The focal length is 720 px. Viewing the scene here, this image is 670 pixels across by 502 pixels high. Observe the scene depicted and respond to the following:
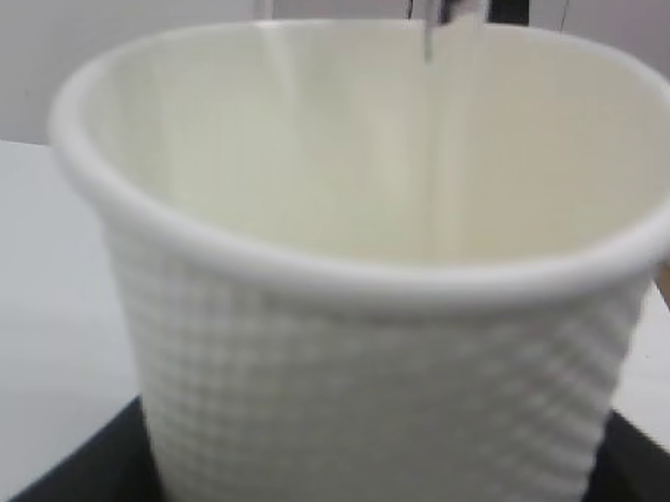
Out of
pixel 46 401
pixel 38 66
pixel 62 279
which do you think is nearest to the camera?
pixel 46 401

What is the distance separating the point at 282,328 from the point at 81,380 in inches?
13.34

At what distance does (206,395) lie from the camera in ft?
0.224

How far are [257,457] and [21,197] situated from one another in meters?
0.522

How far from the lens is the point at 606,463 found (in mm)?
82

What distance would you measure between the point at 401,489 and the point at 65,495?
3.5 centimetres

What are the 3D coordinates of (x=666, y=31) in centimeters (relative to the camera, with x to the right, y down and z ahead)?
(70.3, -46.6, 152.1)

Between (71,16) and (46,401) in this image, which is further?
(71,16)

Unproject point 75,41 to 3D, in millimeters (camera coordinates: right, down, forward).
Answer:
(-277, -224, 784)

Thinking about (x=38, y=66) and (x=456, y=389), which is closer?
(x=456, y=389)

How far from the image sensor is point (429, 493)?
0.069 m

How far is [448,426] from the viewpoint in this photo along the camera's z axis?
0.064 m

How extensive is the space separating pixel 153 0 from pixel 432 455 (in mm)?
874

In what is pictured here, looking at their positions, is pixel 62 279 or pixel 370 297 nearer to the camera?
pixel 370 297

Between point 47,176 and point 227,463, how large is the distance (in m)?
0.552

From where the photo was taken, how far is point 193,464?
3.04 inches

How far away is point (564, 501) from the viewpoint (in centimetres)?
8.0

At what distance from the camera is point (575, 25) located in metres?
1.510

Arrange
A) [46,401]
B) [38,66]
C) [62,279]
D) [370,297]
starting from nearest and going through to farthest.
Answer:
[370,297] → [46,401] → [62,279] → [38,66]

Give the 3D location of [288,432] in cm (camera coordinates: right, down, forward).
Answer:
(-0.4, 1.6, 6.6)

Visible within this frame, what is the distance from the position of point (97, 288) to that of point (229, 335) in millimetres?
404

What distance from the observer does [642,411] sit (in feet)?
1.216

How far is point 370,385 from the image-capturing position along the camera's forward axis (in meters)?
0.061
